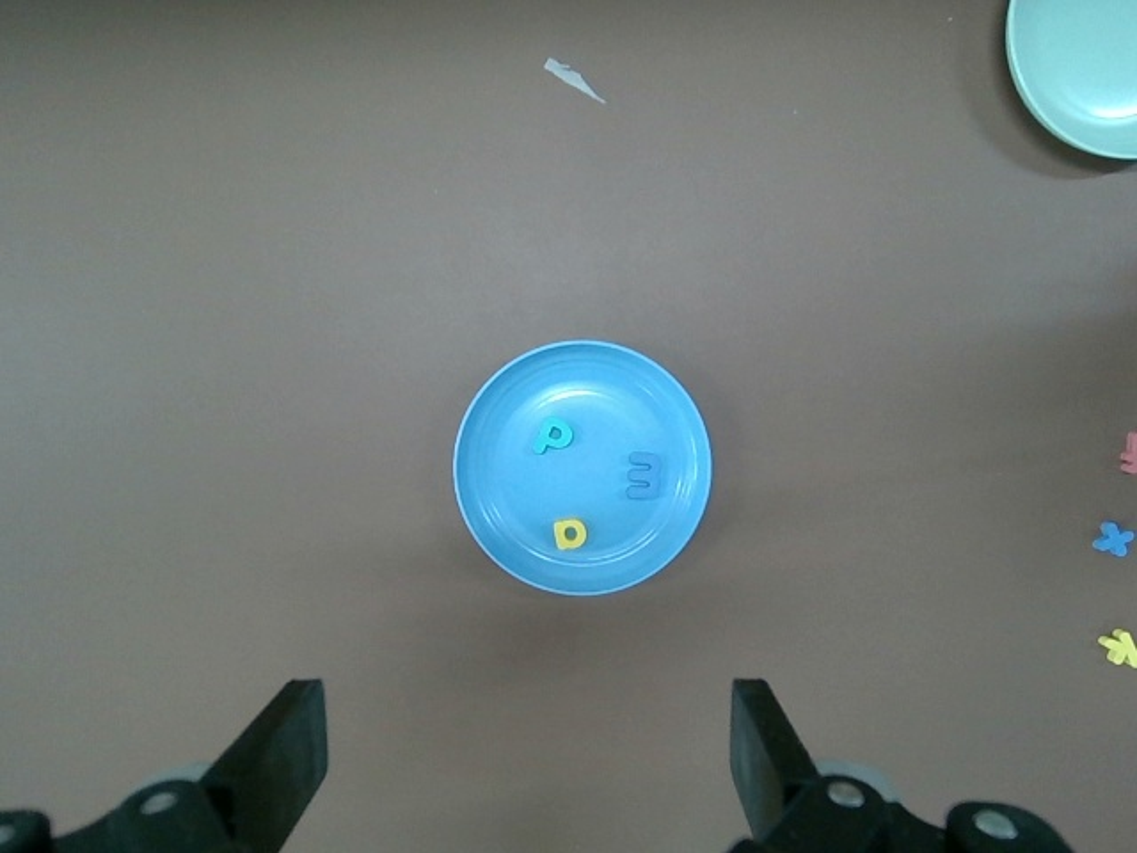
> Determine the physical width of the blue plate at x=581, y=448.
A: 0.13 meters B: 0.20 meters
B: 0.20 meters
